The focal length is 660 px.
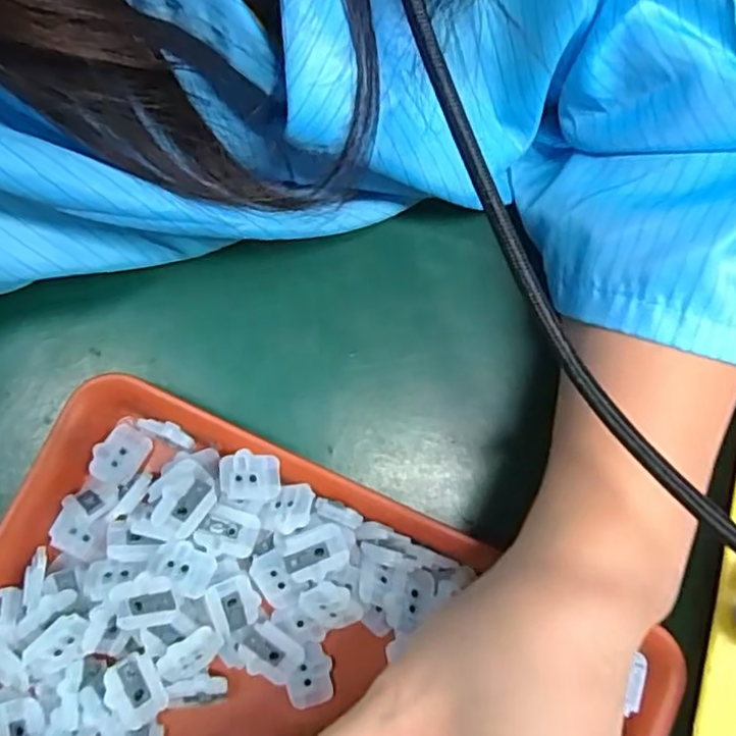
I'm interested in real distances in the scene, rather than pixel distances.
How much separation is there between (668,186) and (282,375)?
6.01 inches

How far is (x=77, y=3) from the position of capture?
0.530ft

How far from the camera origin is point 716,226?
0.644 feet

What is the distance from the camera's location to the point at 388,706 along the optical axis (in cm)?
16.9

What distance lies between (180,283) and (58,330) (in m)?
0.05

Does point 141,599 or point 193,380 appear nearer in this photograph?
point 141,599

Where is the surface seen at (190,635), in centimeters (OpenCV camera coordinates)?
(-6.1, 9.1, 22.3)

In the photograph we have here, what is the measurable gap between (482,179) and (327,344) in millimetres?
110

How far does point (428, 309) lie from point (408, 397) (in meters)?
0.04

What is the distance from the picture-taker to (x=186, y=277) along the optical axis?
0.852 ft

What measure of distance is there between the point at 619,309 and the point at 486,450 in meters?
0.08

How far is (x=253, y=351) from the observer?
0.26 meters

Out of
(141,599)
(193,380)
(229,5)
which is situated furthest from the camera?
(193,380)

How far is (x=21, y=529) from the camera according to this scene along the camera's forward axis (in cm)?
23.1

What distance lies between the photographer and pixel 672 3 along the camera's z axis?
204mm

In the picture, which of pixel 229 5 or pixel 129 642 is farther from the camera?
pixel 129 642

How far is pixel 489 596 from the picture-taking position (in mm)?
186

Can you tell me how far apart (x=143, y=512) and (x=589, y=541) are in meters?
0.15

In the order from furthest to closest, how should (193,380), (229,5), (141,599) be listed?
1. (193,380)
2. (141,599)
3. (229,5)

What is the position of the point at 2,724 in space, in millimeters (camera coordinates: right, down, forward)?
(-123, 120, 221)

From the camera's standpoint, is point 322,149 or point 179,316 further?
point 179,316

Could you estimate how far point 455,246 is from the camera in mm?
270

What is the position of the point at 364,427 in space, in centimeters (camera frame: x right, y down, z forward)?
(-0.1, 2.3, 25.7)
